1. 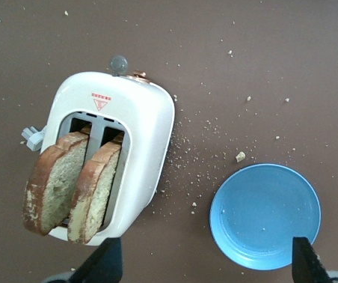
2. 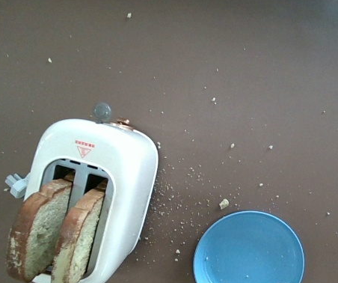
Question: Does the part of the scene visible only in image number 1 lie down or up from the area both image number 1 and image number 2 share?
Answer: down

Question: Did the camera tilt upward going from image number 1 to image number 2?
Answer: yes

